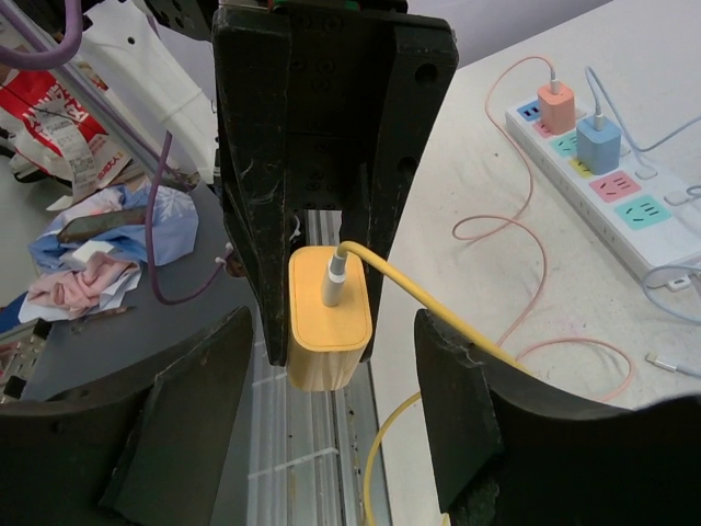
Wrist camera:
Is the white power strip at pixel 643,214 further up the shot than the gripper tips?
yes

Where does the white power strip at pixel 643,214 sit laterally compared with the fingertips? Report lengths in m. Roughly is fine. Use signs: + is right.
+0.27

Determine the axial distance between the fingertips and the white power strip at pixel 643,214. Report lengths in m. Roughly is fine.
0.20

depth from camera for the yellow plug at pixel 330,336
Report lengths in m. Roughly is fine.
0.14

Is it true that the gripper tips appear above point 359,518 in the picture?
yes

